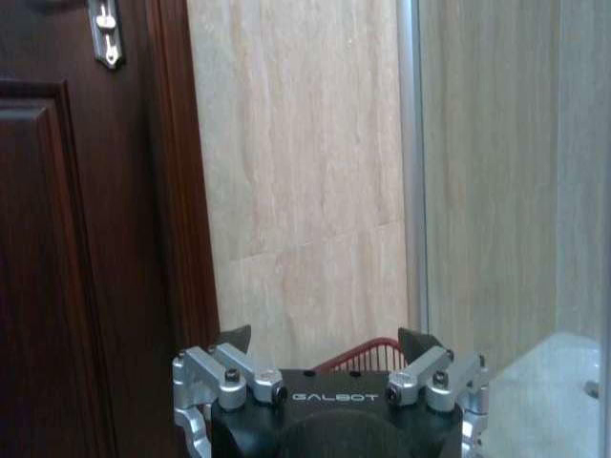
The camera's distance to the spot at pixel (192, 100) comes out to 21.2 inches.
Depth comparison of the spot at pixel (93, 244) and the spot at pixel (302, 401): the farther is the spot at pixel (93, 244).
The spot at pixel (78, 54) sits 21.8 inches from the camera.
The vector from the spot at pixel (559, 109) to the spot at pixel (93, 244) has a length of 61.7 inches.
